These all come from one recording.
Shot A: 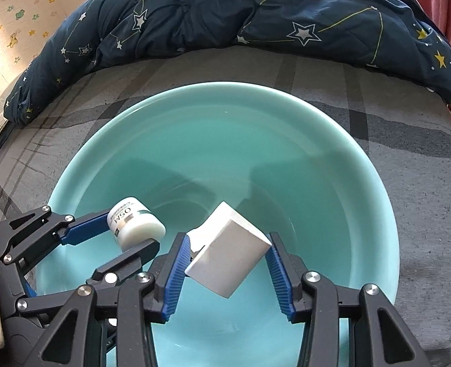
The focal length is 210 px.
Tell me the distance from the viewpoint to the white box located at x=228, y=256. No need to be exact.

approximately 4 in

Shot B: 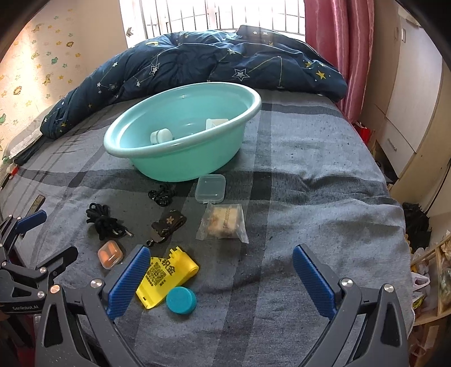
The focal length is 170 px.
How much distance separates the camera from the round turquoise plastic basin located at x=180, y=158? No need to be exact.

approximately 8 in

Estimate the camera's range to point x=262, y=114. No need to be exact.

approximately 15 in

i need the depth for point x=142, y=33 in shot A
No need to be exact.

approximately 13 in

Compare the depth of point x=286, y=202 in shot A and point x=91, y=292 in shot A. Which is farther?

point x=286, y=202 in shot A

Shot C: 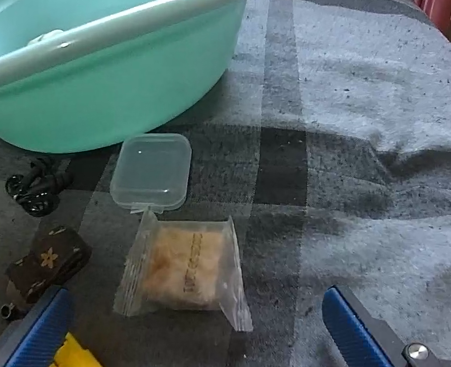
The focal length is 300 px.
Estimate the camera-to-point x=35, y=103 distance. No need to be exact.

approximately 5 in

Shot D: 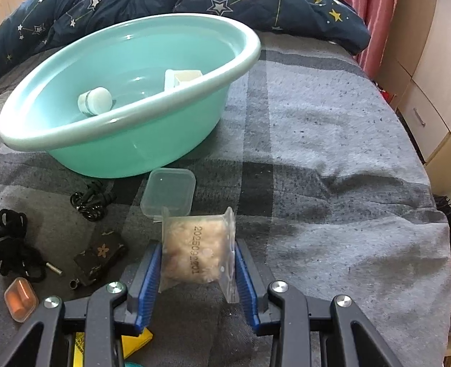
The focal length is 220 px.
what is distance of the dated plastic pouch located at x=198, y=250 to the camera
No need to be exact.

approximately 4 in

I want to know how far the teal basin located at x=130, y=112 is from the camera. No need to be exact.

approximately 4 in

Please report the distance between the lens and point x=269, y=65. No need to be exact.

approximately 13 in

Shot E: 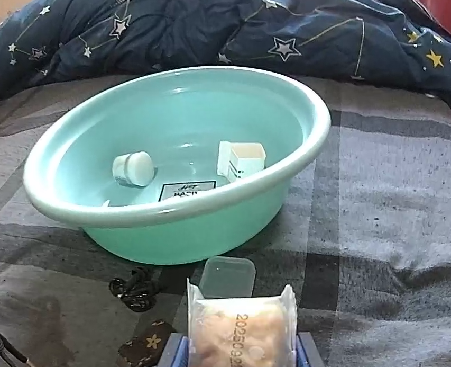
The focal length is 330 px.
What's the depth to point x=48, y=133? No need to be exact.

approximately 12 in

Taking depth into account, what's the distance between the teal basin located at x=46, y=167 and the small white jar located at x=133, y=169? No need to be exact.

approximately 4 in

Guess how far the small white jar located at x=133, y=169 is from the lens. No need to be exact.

approximately 13 in

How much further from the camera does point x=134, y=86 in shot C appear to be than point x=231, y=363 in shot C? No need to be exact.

approximately 1 in

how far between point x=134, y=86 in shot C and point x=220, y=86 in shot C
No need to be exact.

approximately 3 in

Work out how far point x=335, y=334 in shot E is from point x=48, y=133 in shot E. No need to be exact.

approximately 13 in

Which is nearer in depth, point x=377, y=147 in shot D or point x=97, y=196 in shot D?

point x=97, y=196 in shot D

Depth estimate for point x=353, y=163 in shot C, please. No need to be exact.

approximately 7 in

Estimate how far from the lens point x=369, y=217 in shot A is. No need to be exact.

approximately 4 in

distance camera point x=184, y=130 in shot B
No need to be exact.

approximately 14 in

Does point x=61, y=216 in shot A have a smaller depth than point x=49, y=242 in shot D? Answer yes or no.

yes

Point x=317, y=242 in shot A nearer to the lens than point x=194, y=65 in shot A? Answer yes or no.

yes

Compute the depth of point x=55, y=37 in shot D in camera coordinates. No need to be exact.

approximately 17 in

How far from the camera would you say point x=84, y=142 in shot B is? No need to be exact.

approximately 18 in

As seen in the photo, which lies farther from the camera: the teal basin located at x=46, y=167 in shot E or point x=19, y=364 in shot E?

the teal basin located at x=46, y=167 in shot E

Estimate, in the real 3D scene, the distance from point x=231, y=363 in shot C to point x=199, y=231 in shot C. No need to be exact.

approximately 2 in

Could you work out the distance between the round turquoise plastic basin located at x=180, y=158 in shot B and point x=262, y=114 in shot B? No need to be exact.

approximately 11 in

